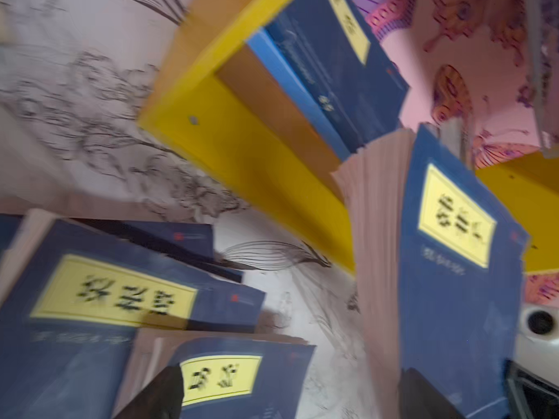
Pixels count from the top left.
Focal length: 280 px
If I put my fingers on the right side of the blue book located at (22, 402), from the camera's view, are they between the blue book located at (22, 402) and the navy book located at (464, 241)? Format: JSON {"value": "yes"}
If every pixel's x is replaced by image width minus x, does the navy book located at (464, 241) then sit to the left or right of the blue book located at (22, 402)? Format: JSON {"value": "left"}
Tearing strips off a print of this image starting at its top, which of the navy book located at (464, 241) or the blue book located at (22, 402) is torn away first? Format: JSON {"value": "the navy book"}
